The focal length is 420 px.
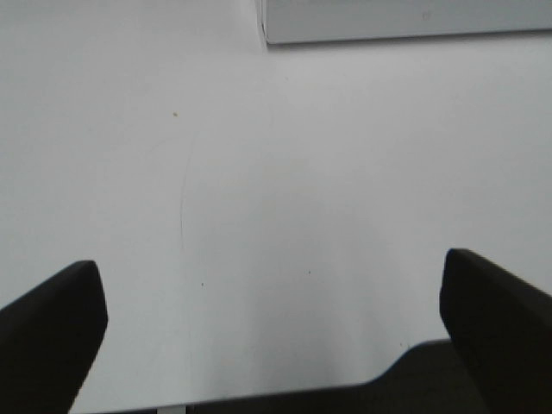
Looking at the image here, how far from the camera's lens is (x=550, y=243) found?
0.379 m

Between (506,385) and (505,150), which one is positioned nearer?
(506,385)

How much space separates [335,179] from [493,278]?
1.025 feet

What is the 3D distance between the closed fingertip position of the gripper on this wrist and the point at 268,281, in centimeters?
24.4

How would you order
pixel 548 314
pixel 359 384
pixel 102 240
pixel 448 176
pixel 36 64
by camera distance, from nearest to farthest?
1. pixel 548 314
2. pixel 359 384
3. pixel 102 240
4. pixel 448 176
5. pixel 36 64

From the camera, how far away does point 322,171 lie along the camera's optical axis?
415 millimetres

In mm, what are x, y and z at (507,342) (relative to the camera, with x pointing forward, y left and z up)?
(93, -50, -33)

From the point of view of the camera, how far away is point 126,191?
402 millimetres

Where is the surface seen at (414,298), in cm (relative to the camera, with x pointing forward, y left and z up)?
(35.4, -11.6, -9.2)

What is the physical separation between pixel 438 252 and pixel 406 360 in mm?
97

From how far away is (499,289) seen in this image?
0.095m

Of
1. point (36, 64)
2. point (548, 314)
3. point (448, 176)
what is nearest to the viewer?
point (548, 314)

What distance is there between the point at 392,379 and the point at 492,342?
25.2 cm

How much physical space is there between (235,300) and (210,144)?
0.161m

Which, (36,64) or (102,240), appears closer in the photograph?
(102,240)

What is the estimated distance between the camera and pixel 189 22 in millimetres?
516

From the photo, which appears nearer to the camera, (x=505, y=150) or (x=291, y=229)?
(x=291, y=229)

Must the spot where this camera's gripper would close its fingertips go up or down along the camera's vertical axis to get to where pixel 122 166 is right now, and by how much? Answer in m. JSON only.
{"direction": "up", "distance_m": 0.053}

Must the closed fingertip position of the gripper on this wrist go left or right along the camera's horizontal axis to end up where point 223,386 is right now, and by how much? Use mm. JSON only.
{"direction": "left", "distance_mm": 38}

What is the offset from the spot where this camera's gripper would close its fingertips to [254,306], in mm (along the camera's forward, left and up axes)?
(229, 16, -65)

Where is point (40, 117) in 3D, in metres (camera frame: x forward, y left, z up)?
(0.444, 0.241, 0.073)

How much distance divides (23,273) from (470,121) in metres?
0.447

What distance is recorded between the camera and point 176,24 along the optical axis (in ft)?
1.686

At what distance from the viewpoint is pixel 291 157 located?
1.387ft

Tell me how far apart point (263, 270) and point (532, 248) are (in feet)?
0.776

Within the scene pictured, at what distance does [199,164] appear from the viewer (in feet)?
1.371

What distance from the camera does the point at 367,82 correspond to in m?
0.472
